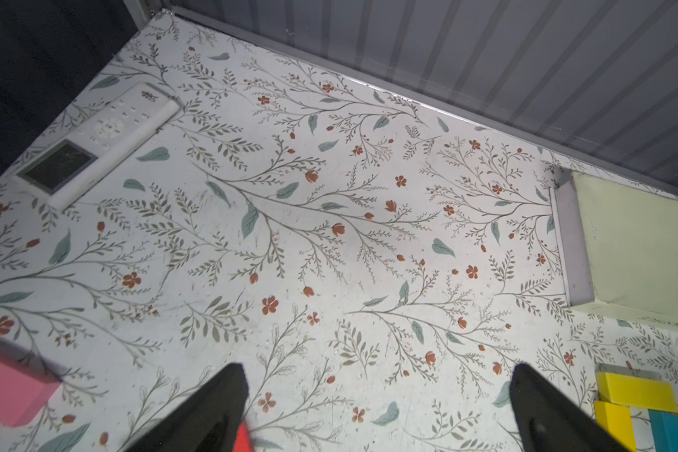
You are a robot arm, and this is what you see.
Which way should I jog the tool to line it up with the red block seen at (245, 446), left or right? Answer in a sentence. Relative to the gripper, the red block seen at (245, 446) is on the left.
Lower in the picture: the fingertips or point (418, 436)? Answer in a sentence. In the picture, point (418, 436) appears lower than the fingertips.
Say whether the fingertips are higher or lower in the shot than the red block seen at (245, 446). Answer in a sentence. The fingertips are higher in the shot.
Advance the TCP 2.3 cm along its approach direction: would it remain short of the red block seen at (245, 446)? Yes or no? yes
